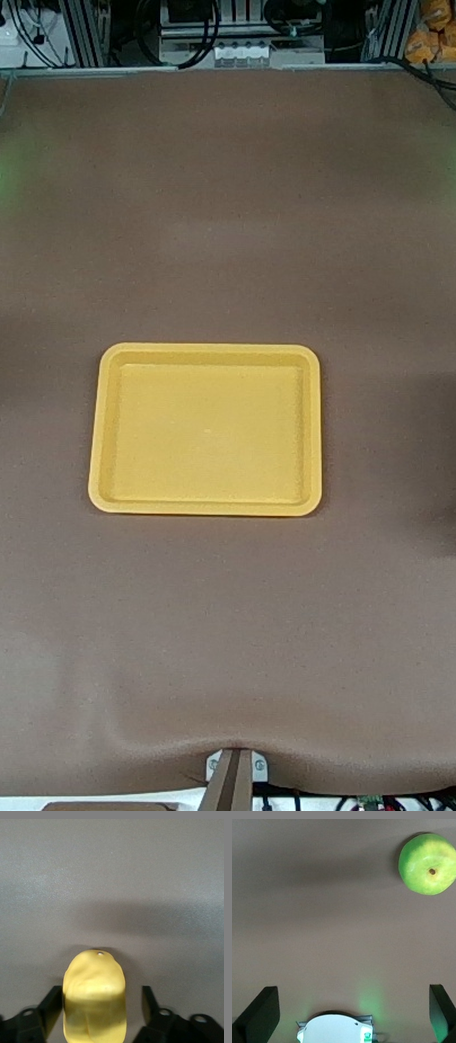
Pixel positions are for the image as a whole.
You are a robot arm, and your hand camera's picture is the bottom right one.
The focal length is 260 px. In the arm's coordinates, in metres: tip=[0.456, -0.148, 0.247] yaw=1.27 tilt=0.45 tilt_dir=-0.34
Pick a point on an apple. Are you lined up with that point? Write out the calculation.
Apple: pixel (429, 864)
Where the gripper would land: (364, 846)
Gap right in the picture: about 0.083 m
Gap up in the picture: about 0.000 m
Picture right, in the arm's axes = (cos(yaw), sin(yaw)) = (cos(1.27), sin(1.27)) = (0.296, 0.955)
Picture up, in the arm's axes = (-sin(yaw), cos(yaw)) = (-0.955, 0.296)
Move = gap right * picture right + gap up * picture up = 0.083 * (0.296, 0.955) + 0.000 * (-0.955, 0.296) = (0.025, 0.079) m
Target = tip + move = (0.456, -0.148) + (0.025, 0.079) = (0.481, -0.069) m
Distance to move = sqrt(0.025^2 + 0.079^2) = 0.083 m
Lined up (within 0.02 m)? 0.083 >= 0.02, so no
